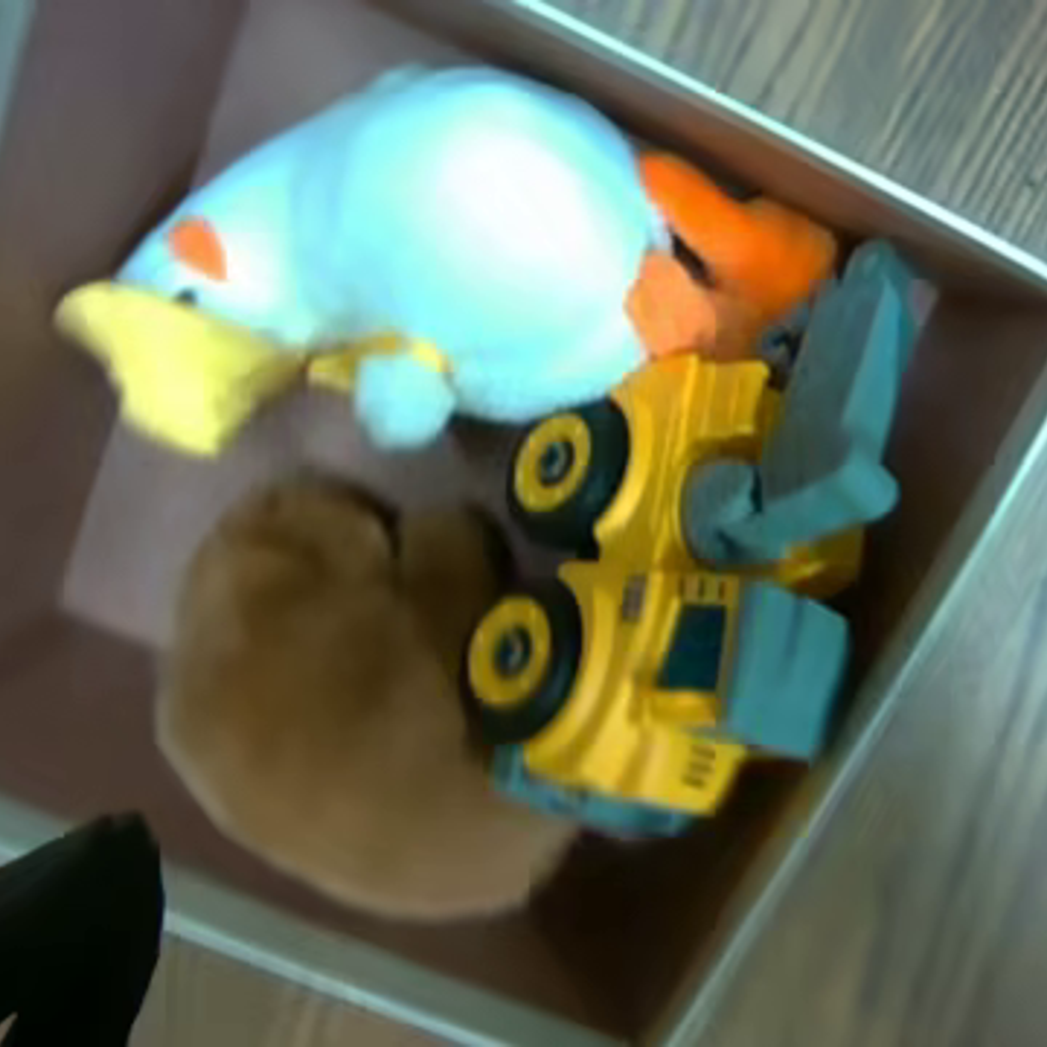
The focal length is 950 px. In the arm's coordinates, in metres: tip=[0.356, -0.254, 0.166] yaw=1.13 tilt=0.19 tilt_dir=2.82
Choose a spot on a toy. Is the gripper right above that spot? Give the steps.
Toy: at (652, 664)
Where the gripper would land: (634, 564)
Error right in the image ≈ 0.004 m
Error up in the image ≈ -0.018 m
Image right, in the arm's axes = (cos(yaw), sin(yaw)) = (cos(1.13), sin(1.13)) = (0.427, 0.904)
Image up, in the arm's axes = (-sin(yaw), cos(yaw)) = (-0.904, 0.427)
Move = error right · image right + error up · image up = 0.004 · (0.427, 0.904) + (-0.018) · (-0.904, 0.427) = (0.018, -0.004) m
New position = tip + move = (0.356, -0.254) + (0.018, -0.004) = (0.374, -0.258) m
Length of the move = √(0.018² + (-0.004)²) = 0.018 m
Lined up (within 0.02 m)? 0.018 < 0.02, so yes
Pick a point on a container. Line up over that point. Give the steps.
Container: at (24, 524)
Where the gripper would land: (634, 564)
Error right in the image ≈ -0.149 m
Error up in the image ≈ -0.003 m
Image right, in the arm's axes = (cos(yaw), sin(yaw)) = (cos(1.13), sin(1.13)) = (0.427, 0.904)
Image up, in the arm's axes = (-sin(yaw), cos(yaw)) = (-0.904, 0.427)
Move = error right · image right + error up · image up = -0.149 · (0.427, 0.904) + (-0.003) · (-0.904, 0.427) = (-0.061, -0.136) m
New position = tip + move = (0.356, -0.254) + (-0.061, -0.136) = (0.295, -0.390) m
Length of the move = √((-0.061)² + (-0.136)²) = 0.149 m
Lined up already (within 0.02 m)? 0.149 ≥ 0.02, so no
